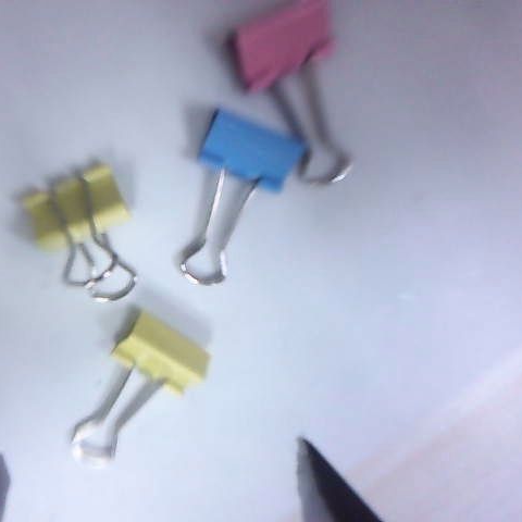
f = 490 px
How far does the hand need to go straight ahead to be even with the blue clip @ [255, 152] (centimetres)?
6.6

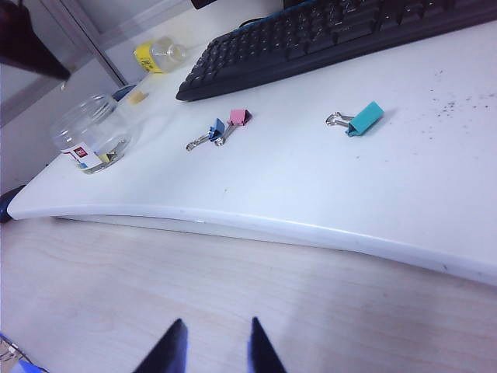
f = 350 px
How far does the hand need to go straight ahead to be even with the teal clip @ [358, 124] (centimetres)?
18.2

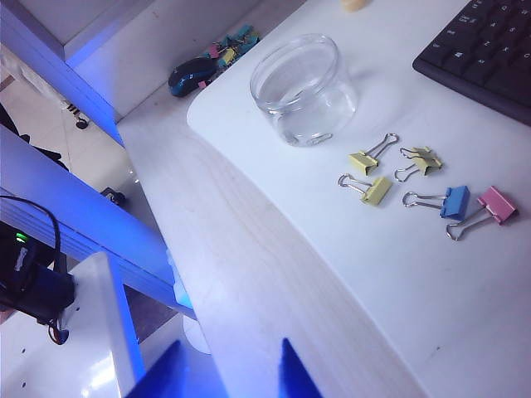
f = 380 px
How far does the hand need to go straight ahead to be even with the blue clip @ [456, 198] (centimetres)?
19.1

